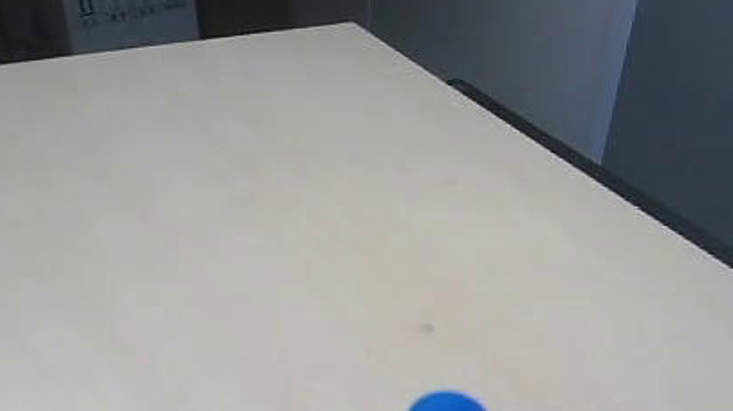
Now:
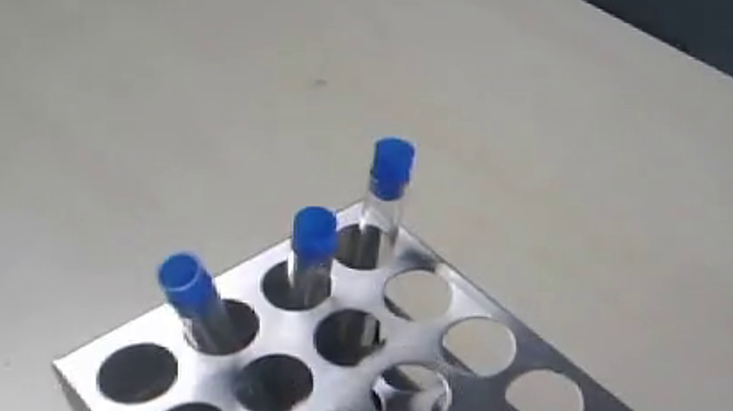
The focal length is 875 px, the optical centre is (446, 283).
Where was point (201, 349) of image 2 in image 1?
out of view
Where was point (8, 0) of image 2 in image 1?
[115, 200]
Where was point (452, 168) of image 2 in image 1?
out of view
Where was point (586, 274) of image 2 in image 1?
out of view
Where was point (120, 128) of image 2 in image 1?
[207, 364]
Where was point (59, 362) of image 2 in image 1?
out of view
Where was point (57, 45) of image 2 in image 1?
[157, 256]
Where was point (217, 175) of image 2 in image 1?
out of view
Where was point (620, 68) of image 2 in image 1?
out of view
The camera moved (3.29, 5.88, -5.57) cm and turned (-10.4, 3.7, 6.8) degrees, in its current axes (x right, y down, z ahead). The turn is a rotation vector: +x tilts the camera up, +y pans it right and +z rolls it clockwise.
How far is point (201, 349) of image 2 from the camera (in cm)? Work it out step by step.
Match in image 1: out of view, so can't triangulate
Depth ≈ 24.6 cm
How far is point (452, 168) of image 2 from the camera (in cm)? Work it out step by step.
Match in image 1: out of view, so can't triangulate
Depth ≈ 45.3 cm
